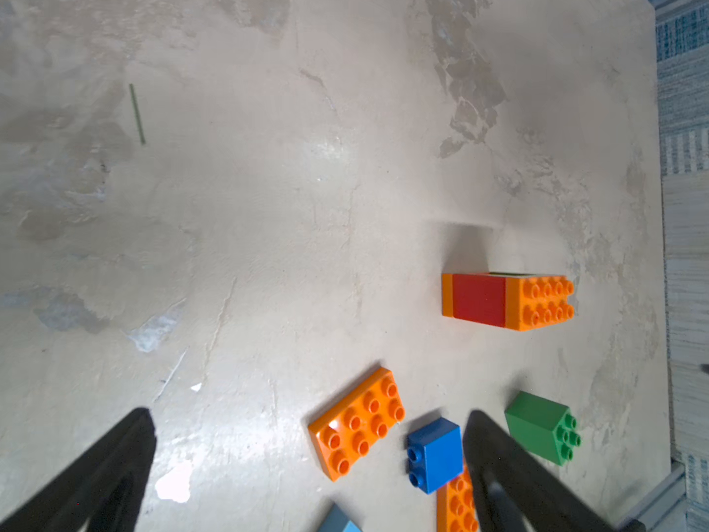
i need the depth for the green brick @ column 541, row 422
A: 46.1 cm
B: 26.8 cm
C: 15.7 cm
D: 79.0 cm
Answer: B
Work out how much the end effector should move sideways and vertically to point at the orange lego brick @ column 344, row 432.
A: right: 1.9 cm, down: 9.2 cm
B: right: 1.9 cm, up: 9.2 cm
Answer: A
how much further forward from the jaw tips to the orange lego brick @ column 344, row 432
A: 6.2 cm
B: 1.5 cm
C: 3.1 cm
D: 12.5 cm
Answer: A
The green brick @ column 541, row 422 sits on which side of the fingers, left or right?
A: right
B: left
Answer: A
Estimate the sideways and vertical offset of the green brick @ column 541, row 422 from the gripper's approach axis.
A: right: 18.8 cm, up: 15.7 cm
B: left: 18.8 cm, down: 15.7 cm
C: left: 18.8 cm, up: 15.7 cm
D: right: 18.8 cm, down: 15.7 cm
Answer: D
